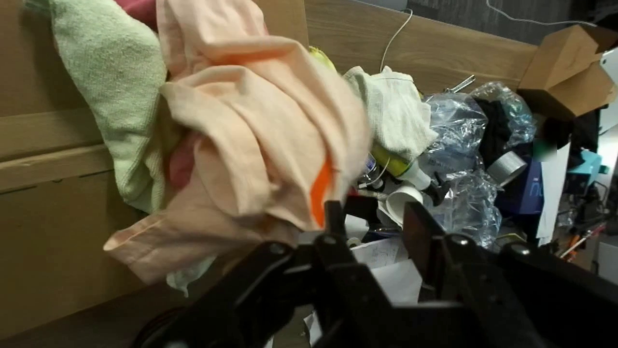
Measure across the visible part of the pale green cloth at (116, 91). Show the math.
Actual span ≈ 7.9 cm
Opposite edges: (89, 105), (165, 67)
Span in the image = √((165 - 89)² + (105 - 67)²) = 85 px
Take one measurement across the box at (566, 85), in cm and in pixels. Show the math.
Actual span ≈ 27.5 cm
Opposite edges: (566, 120), (568, 28)
Span in the image = √((568 - 566)² + (120 - 28)²) = 92 px
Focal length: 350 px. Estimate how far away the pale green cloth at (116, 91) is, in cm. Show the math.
Distance from the camera = focal length × actual span / span in the image = 350 × 7.9 / 85 = 32.5 cm
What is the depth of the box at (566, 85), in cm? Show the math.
Distance from the camera = focal length × actual span / span in the image = 350 × 27.5 / 92 = 104.6 cm
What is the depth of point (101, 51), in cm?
30.1
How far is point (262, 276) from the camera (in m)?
0.105
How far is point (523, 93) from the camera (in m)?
1.134
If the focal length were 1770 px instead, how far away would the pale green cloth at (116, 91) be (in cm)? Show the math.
Distance from the camera = focal length × actual span / span in the image = 1770 × 7.9 / 85 = 164.5 cm
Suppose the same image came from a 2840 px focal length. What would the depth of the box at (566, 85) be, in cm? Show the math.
Distance from the camera = focal length × actual span / span in the image = 2840 × 27.5 / 92 = 848.9 cm
